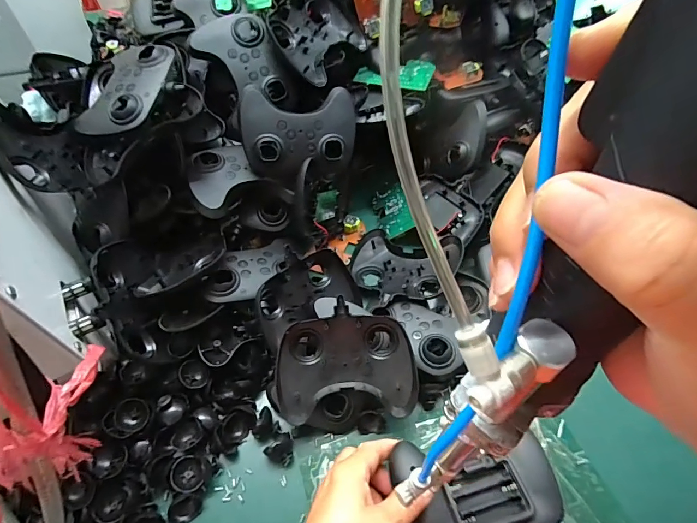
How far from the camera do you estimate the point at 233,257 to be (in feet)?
1.376

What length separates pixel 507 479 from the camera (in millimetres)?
313

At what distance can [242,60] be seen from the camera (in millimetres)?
435

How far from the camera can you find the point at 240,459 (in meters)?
0.369

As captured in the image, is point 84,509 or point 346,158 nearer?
point 84,509

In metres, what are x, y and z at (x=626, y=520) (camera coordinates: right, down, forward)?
(0.226, 0.210, 0.336)

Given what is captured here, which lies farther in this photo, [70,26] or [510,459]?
[70,26]

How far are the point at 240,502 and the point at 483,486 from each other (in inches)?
7.83

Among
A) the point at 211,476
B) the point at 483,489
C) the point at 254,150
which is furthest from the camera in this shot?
the point at 254,150

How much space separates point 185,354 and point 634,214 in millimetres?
373

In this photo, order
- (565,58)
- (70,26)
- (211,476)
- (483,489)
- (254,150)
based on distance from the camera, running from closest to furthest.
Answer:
(565,58)
(483,489)
(211,476)
(254,150)
(70,26)

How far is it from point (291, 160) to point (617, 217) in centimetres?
37.2

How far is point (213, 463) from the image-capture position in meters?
0.357

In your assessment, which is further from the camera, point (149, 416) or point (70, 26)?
point (70, 26)

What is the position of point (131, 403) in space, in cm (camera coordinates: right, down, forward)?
(-19.1, 12.5, 35.5)

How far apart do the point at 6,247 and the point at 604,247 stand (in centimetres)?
34.6

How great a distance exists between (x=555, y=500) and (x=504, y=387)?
26.9 cm

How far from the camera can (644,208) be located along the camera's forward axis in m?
0.084

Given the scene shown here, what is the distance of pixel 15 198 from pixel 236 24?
10.78 inches

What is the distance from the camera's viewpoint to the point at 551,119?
105 mm

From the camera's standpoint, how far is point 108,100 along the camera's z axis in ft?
1.263

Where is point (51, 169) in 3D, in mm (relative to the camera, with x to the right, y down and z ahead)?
(-271, -84, 367)

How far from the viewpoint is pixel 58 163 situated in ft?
1.228
